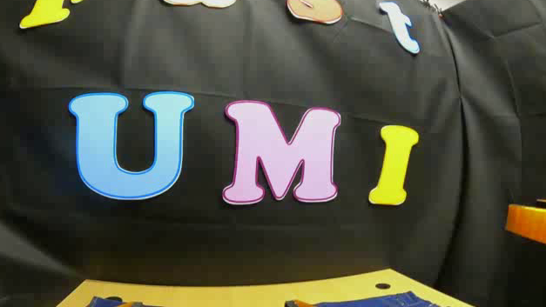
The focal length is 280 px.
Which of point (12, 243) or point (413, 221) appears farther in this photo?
point (413, 221)

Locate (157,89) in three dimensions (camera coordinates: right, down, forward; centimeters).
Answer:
(-31.1, -21.1, 70.7)

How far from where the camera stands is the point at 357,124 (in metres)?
0.94

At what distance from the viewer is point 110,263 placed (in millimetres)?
658

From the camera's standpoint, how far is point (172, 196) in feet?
2.37

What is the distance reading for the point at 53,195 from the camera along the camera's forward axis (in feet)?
1.94

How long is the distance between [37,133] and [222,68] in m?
0.59

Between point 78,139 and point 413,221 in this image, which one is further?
point 413,221

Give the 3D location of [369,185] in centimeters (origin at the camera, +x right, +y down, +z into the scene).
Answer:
(34.7, 12.0, 94.4)

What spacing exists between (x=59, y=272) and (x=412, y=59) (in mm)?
1595

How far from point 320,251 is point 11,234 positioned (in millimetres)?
1033

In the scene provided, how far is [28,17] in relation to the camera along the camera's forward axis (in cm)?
56.9

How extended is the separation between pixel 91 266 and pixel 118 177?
0.34 m

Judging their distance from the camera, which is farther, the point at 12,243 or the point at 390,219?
the point at 390,219

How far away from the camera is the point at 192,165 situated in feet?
2.43

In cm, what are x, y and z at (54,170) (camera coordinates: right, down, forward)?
(-59.6, 3.8, 59.5)

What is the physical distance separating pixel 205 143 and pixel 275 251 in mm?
439

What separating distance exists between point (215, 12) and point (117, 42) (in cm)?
32.4

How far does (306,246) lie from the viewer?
862 mm

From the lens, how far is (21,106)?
566 millimetres

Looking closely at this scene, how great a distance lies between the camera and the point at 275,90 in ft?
2.72
